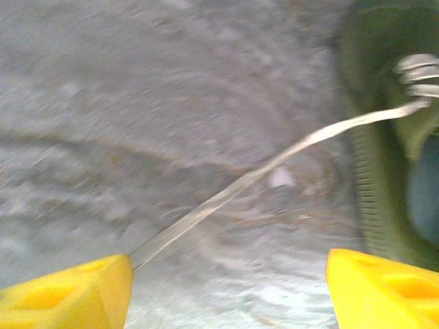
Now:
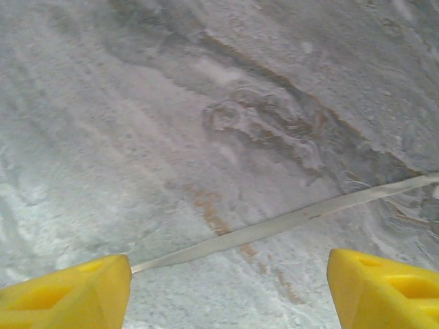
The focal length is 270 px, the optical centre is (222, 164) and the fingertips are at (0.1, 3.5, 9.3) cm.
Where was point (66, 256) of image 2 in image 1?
out of view
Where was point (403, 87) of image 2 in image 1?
[201, 84]
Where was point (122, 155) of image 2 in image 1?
out of view
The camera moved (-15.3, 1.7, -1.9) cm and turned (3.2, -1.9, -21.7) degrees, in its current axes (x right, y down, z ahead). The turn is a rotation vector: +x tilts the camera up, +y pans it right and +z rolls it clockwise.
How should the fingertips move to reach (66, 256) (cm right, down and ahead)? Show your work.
Match in image 1: out of view, so can't triangulate
Depth ≈ 17.2 cm
Right of the camera ≈ -10.1 cm
Down from the camera ≈ 5.9 cm
From the fingertips = (right, down, depth) − fingertips = (-10.1, 5.9, 17.2) − (0.1, 3.5, 9.3) = (-10.2, 2.4, 7.9) cm
Between the fingers? no
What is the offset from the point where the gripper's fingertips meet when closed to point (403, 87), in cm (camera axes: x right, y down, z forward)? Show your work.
Match in image 1: (201, 84)
Lens distortion: small
Without the rotation = (201, 84) rotated by (-3.2, 1.9, 21.7) degrees = (238, 99)
Disparity in x = 238 − 403 = -165 px
Pixels from centre = 238 − 222 = 16 px
Depth = (focal length × move right − pixels from centre × move ahead) ÷ disparity = (270 × (-15.3) − 16 × (-1.9)) ÷ (-165) = (-4131 − (-30.4)) ÷ (-165) = -4100.6 ÷ (-165) = 24.9 cm
Right of the camera ≈ 16.9 cm
Down from the camera ≈ -7.2 cm
From the fingertips = (right, down, depth) − fingertips = (16.9, -7.2, 24.9) − (0.1, 3.5, 9.3) = (16.8, -10.7, 15.6) cm
Between the fingers? no
